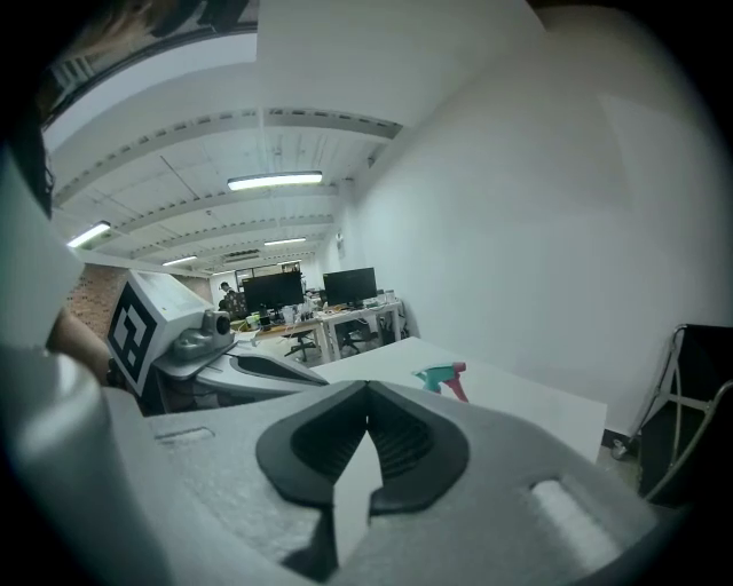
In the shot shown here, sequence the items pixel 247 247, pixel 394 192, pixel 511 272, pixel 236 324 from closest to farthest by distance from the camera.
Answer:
pixel 511 272 → pixel 236 324 → pixel 394 192 → pixel 247 247

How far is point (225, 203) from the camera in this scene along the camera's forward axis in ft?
7.025

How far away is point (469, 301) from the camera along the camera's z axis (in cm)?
124.8

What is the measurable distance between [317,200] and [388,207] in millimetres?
2102

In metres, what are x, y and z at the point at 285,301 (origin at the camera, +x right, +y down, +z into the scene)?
(-0.852, 0.080, 1.668)

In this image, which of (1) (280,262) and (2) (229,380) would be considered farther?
(1) (280,262)

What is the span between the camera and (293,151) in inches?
68.90

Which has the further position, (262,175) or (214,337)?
(262,175)

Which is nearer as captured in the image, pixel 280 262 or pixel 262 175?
pixel 262 175

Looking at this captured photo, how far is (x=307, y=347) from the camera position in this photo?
103.09 inches

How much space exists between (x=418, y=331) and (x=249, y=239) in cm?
476.4

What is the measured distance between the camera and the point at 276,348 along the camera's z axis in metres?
2.899

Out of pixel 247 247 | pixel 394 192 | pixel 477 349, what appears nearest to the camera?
pixel 477 349

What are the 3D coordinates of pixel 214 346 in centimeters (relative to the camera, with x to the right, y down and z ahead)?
(-14.0, 4.8, 12.3)

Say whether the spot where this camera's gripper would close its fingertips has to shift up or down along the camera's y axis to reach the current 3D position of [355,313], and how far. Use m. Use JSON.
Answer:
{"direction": "down", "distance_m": 0.143}

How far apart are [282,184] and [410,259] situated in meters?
2.506

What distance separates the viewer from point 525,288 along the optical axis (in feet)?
2.730

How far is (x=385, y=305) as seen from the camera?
1.881m

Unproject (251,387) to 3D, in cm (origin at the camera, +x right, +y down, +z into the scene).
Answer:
(-8.5, 6.8, 10.2)

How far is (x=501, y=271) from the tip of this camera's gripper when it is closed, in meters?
1.238

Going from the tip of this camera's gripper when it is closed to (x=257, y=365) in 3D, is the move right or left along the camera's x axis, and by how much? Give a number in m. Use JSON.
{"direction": "left", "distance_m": 0.108}

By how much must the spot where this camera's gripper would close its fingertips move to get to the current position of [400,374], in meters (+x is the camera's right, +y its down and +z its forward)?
(0.114, 0.225, 0.448)

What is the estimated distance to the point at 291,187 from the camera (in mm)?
2564

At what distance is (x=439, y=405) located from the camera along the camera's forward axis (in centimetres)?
7.3

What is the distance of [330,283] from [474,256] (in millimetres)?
1366

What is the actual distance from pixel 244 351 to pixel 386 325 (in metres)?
2.069

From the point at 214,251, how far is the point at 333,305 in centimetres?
450.9
